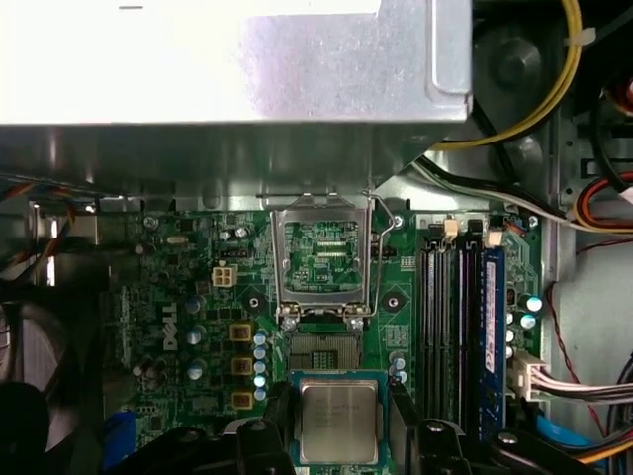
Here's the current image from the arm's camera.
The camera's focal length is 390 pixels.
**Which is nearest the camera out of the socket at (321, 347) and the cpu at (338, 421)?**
The cpu

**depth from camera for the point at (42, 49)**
2.7 inches

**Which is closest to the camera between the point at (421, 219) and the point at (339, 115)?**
The point at (339, 115)

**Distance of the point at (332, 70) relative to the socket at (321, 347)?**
6.6 inches

